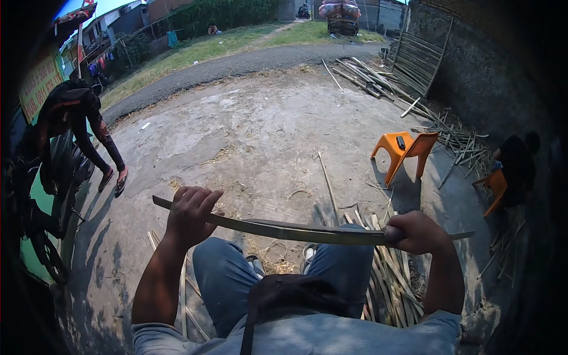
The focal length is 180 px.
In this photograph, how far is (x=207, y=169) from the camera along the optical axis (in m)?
1.109

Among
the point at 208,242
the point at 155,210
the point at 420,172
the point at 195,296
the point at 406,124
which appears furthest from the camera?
the point at 406,124

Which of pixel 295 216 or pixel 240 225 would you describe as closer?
pixel 240 225

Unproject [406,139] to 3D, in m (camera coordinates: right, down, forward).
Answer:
(0.787, -0.268, 0.963)

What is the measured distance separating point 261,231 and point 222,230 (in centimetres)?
64.0

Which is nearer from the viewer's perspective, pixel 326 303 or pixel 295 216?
pixel 326 303

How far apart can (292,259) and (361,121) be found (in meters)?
1.234

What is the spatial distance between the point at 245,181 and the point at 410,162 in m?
1.176

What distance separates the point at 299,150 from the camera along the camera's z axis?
47.80 inches

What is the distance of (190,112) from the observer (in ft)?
5.067

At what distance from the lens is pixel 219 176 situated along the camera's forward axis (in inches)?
42.34

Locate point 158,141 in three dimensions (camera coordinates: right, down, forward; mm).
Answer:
(-1101, -345, 1282)

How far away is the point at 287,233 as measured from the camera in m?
0.324

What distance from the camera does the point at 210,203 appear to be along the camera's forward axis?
31.1 centimetres

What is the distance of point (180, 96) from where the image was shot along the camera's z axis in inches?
69.29

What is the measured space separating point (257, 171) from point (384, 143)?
0.833 meters

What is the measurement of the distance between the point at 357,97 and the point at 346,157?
3.111 ft

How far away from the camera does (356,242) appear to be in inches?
12.81

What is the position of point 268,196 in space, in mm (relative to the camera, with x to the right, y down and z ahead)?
(-91, 85, 1016)

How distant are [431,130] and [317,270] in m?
1.951

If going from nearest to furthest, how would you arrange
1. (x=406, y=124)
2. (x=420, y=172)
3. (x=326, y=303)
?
(x=326, y=303) → (x=420, y=172) → (x=406, y=124)

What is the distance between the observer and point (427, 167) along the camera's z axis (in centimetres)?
110.7

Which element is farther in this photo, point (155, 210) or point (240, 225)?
point (155, 210)
